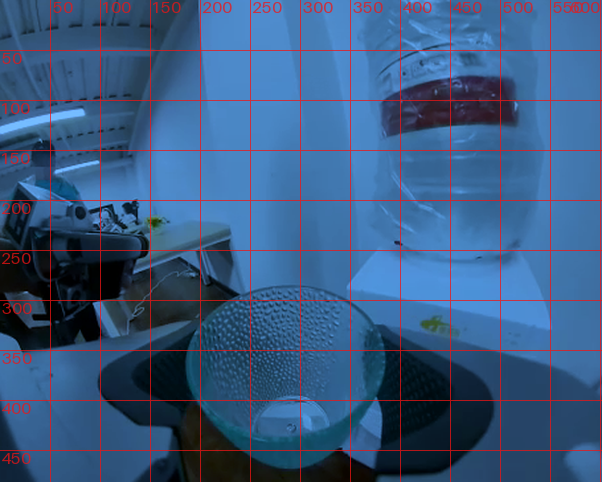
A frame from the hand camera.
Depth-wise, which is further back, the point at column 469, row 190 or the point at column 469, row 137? The point at column 469, row 190.
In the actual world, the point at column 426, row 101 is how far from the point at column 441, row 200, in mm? 121 millimetres.
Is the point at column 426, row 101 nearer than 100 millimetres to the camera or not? No.
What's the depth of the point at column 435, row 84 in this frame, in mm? 162 millimetres.
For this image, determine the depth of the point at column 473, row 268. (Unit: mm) 229 millimetres.
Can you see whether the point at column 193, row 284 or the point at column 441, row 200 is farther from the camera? The point at column 193, row 284.
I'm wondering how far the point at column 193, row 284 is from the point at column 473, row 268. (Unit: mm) 2595 millimetres.
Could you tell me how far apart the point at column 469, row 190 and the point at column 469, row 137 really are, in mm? 60 millimetres.
